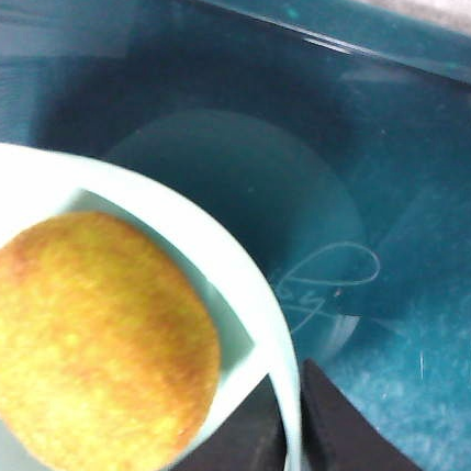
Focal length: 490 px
**check: width of the brownish-orange fruit seen at <87, 336> < 10 centimetres? (yes/no)**
yes

